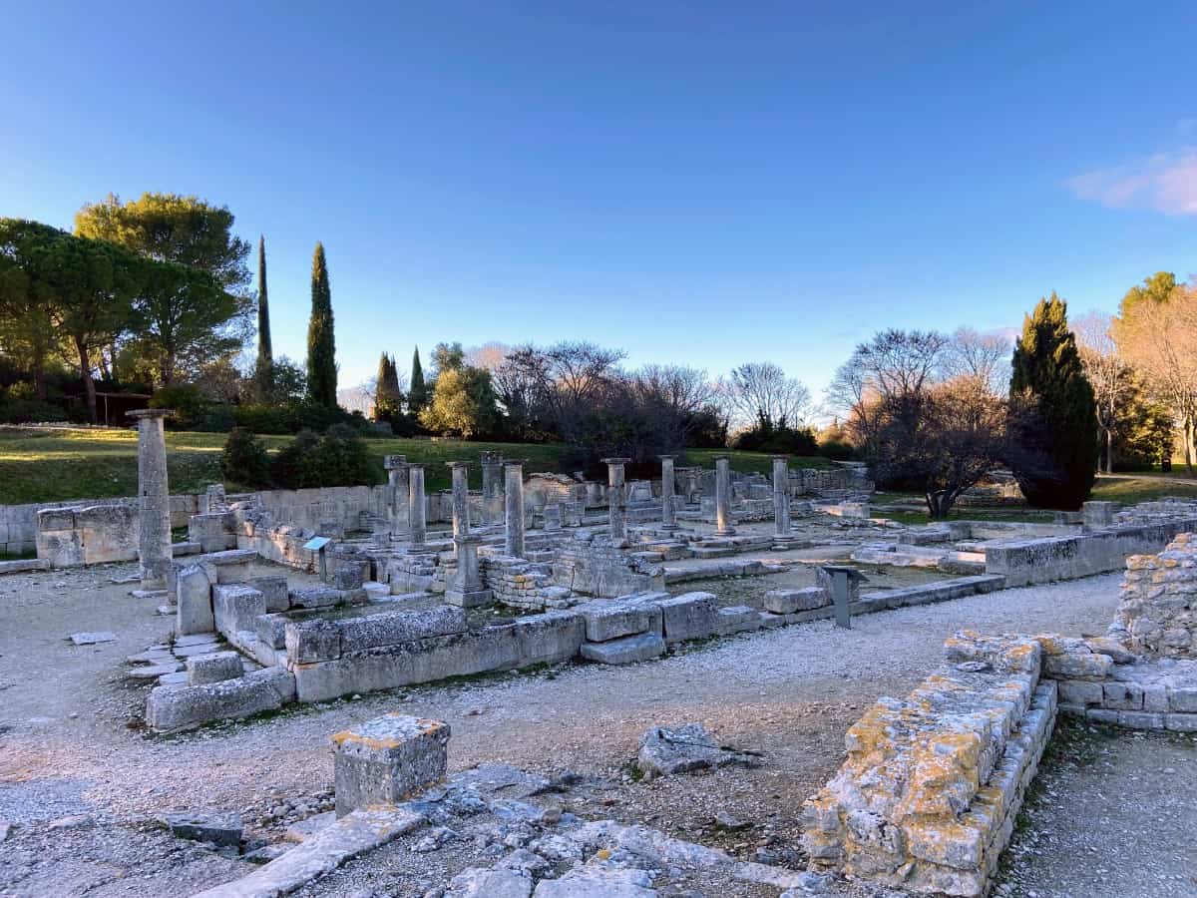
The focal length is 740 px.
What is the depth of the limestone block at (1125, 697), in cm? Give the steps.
Endpoints: (1103, 695), (1143, 695)
Physical size ≈ 34.2 cm
Size in pixels = 1143 - 1103 = 40 px
Distance from the camera = focal length × physical size / size in pixels = 740 × 34.2 / 40 = 632.7 cm
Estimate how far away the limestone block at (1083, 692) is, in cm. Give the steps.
Endpoints: (1058, 691), (1103, 693)
Physical size ≈ 38.9 cm
Size in pixels = √((1103 - 1058)² + (693 - 691)²) = 45 px
Distance from the camera = focal length × physical size / size in pixels = 740 × 38.9 / 45 = 639.7 cm
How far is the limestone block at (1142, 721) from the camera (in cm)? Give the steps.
Endpoints: (1120, 719), (1164, 722)
Physical size ≈ 37.0 cm
Size in pixels = √((1164 - 1120)² + (722 - 719)²) = 44 px
Distance from the camera = focal length × physical size / size in pixels = 740 × 37.0 / 44 = 622.3 cm
